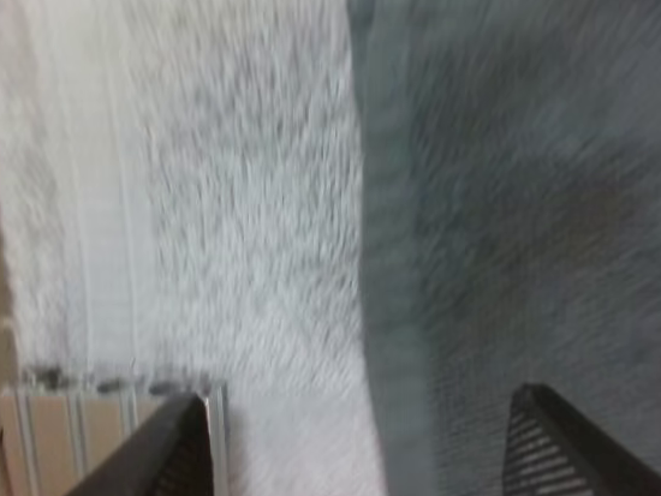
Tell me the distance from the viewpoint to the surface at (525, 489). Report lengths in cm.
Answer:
roughly 10.1 cm
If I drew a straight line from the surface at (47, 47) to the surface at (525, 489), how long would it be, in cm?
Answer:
roughly 16.0 cm
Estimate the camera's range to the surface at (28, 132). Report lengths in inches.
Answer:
roughly 7.9 in
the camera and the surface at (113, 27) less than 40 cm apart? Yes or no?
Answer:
yes
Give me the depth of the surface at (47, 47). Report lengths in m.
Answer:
roughly 0.193 m
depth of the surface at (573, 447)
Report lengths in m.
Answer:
roughly 0.087 m
